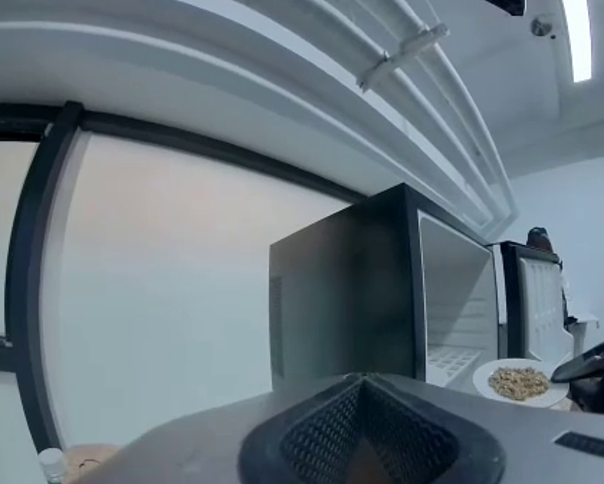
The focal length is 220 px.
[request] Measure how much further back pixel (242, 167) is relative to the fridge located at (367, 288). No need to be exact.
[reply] 32 inches
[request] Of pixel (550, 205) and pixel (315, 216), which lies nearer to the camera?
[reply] pixel (315, 216)
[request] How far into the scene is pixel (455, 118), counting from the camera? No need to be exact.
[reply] 36 inches
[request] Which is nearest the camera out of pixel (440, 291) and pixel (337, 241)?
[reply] pixel (337, 241)
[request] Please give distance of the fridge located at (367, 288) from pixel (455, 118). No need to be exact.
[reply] 49 inches
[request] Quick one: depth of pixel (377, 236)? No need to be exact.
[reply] 9 inches
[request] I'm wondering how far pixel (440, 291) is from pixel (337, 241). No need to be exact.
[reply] 15 inches
